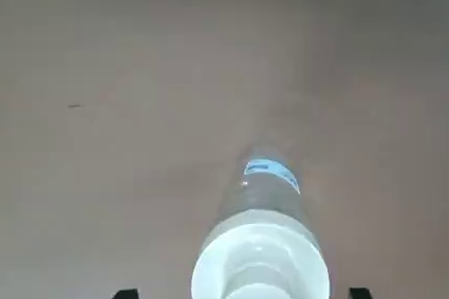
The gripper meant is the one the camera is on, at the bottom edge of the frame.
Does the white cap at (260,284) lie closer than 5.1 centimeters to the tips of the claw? Yes
